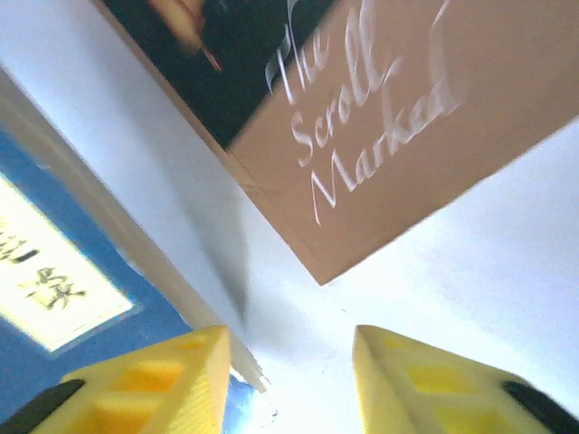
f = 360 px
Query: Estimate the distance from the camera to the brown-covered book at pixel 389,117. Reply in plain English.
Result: 0.104m or so.
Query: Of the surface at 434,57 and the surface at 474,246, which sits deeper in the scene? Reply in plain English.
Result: The surface at 474,246 is more distant.
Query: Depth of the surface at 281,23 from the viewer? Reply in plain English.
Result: Looks like 0.110m.
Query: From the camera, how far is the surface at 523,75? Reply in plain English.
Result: It's roughly 0.085m from the lens.
